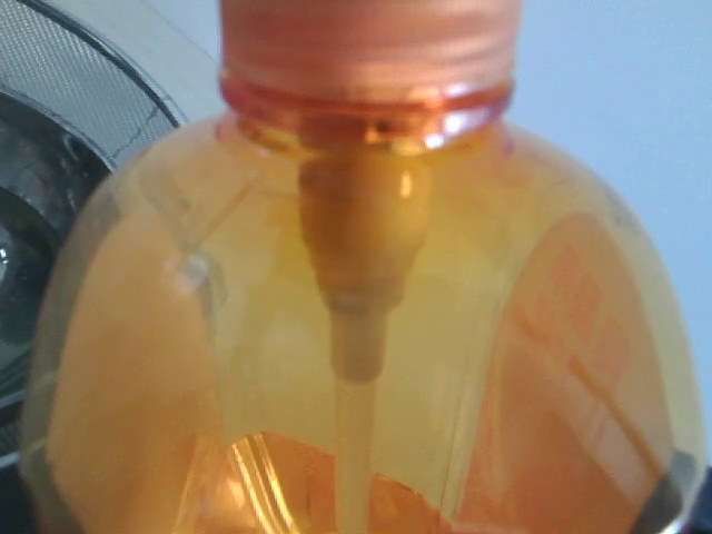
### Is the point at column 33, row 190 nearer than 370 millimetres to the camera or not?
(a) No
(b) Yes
(b) Yes

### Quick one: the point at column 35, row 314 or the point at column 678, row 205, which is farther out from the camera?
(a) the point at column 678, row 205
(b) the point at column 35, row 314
(a) the point at column 678, row 205

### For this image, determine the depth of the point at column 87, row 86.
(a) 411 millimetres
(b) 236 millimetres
(b) 236 millimetres

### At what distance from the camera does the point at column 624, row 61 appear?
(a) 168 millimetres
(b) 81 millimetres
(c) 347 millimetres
(c) 347 millimetres

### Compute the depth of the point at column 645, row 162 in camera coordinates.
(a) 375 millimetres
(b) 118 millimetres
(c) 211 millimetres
(a) 375 millimetres

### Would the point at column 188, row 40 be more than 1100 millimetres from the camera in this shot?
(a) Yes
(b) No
(b) No

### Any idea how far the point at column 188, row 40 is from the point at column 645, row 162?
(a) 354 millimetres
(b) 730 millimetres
(a) 354 millimetres

